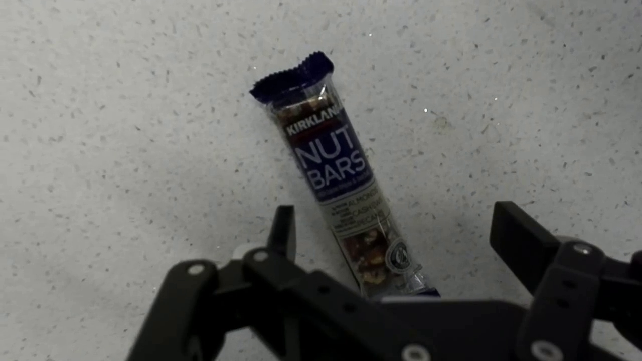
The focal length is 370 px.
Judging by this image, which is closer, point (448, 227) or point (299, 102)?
point (299, 102)

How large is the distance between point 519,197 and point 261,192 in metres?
0.156

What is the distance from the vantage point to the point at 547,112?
209mm

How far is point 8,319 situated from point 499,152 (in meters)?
0.336

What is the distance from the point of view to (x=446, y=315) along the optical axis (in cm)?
9.3

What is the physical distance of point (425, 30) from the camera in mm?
199

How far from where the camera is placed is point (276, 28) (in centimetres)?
20.0

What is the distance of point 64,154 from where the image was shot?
0.220 meters

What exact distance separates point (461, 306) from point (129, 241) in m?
0.209

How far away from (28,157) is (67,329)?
118 millimetres

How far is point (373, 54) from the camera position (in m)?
0.203

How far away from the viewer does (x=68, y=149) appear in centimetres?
21.9

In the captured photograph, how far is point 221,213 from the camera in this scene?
0.227m

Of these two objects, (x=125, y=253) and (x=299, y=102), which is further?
(x=125, y=253)

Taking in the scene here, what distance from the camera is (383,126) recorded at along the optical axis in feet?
0.698

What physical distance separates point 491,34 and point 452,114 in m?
0.046

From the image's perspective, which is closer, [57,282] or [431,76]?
[431,76]

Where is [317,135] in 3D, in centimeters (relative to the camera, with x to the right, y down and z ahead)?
(-0.3, -2.4, 19.1)

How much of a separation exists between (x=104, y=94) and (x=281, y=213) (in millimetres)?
141

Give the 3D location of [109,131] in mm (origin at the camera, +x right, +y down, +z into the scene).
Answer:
(-126, -29, 216)

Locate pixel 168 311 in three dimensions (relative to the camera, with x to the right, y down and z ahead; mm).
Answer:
(-39, 33, 92)
